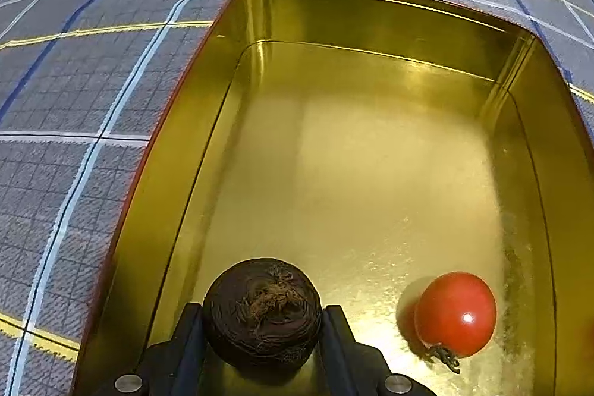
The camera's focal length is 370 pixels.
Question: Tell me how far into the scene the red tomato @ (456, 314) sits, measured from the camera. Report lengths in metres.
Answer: 0.105 metres

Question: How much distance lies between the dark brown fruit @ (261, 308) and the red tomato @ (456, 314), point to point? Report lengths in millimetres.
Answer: 65 millimetres

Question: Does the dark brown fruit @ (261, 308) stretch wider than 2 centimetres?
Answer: yes

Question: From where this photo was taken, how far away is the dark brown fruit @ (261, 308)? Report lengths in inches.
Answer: 4.2 inches

